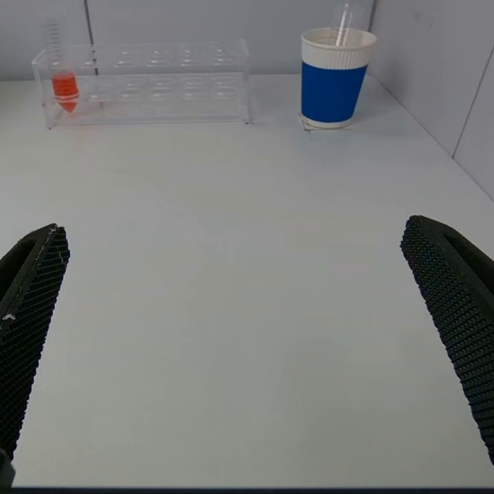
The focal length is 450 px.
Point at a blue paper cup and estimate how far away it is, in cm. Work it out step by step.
Pixel: (333, 64)
Edges: (338, 128), (339, 46)
Size in the image = √((339 - 338)² + (128 - 46)²) = 82 px
True size ≈ 8.8 cm
Distance from the camera = focal length × true size / size in the image = 450 × 8.8 / 82 = 48.3 cm
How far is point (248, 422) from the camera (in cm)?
23.0
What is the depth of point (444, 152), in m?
0.456
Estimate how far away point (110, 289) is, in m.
0.309
